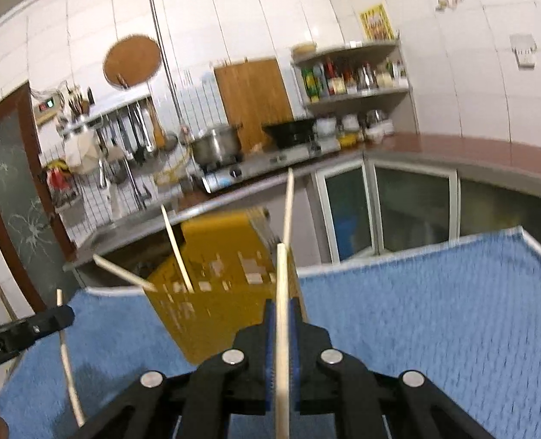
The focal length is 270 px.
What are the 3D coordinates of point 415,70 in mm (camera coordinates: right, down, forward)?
(891, -955, 1290)

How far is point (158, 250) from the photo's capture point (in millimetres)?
1103

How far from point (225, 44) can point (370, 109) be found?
3.663ft

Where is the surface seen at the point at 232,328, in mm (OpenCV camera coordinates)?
(-38, 105, 239)

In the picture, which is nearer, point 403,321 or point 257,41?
point 403,321

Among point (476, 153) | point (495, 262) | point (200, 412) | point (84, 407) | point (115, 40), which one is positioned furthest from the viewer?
point (115, 40)

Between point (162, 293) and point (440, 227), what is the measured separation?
3.765 feet

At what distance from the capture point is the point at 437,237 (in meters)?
1.03

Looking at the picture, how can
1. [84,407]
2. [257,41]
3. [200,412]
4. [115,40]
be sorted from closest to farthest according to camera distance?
[200,412], [84,407], [115,40], [257,41]

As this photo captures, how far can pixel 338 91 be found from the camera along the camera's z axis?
1.51 metres

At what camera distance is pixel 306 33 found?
1600 mm

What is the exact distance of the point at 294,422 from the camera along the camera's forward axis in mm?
199

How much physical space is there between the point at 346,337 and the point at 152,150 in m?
1.37

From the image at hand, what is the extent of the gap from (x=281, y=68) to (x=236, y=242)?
5.573 ft

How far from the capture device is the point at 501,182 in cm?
62.8

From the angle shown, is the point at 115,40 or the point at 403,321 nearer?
the point at 403,321

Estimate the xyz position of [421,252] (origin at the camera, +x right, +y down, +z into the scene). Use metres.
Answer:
(0.252, 0.052, 0.391)

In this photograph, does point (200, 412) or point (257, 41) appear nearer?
point (200, 412)

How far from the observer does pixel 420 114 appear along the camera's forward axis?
1.42m

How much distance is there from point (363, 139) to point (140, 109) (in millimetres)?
1354

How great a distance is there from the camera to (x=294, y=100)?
1.70 m

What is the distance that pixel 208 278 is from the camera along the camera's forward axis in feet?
1.06

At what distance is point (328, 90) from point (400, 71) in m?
0.50
